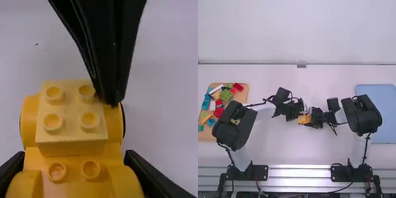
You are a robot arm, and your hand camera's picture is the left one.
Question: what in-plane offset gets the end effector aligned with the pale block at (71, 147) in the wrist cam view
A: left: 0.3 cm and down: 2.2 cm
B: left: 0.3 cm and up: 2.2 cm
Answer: B

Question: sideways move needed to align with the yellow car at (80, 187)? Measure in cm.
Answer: right: 0.1 cm

